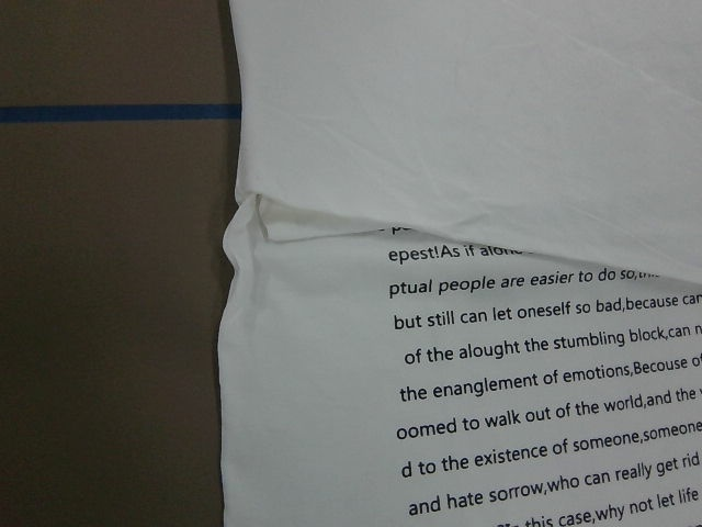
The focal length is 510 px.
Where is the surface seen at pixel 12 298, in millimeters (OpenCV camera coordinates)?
(-188, 18, 282)

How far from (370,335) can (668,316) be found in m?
0.222

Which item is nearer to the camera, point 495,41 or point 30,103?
point 30,103

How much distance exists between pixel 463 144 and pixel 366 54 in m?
0.091

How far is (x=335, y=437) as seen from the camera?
1.001 feet

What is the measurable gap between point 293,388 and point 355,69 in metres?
0.214

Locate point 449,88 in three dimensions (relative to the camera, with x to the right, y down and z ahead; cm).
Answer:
(6.8, -12.5, 35.8)

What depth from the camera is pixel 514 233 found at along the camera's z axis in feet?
1.146

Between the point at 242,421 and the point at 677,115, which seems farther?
the point at 677,115

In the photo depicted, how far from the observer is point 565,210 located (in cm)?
36.0

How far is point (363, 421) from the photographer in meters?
0.310

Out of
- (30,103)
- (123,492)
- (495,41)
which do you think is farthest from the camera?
(495,41)

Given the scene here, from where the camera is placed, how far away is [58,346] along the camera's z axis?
0.931 feet

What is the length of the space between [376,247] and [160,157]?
0.144 m

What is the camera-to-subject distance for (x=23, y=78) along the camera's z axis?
0.301 meters

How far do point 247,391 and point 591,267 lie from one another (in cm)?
24.7

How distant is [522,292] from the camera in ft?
1.131

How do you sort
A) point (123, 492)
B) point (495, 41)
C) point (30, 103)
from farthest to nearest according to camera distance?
point (495, 41)
point (30, 103)
point (123, 492)

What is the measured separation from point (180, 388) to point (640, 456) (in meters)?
0.304

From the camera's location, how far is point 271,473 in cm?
29.4

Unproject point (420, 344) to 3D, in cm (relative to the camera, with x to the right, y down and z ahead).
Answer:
(4.4, 5.0, 32.6)

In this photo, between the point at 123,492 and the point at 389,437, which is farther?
the point at 389,437

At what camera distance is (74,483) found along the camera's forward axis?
274 mm
